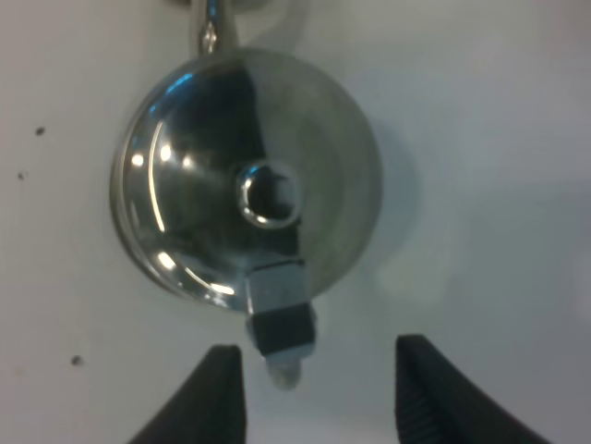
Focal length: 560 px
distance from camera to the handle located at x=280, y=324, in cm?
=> about 16.4 centimetres
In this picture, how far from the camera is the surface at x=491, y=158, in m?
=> about 0.291 metres
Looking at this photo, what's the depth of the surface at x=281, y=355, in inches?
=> about 6.5 inches
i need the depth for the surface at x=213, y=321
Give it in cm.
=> about 26.8 centimetres
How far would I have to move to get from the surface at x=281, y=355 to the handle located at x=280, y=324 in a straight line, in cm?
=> about 0.9 centimetres
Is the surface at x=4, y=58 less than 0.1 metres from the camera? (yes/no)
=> no
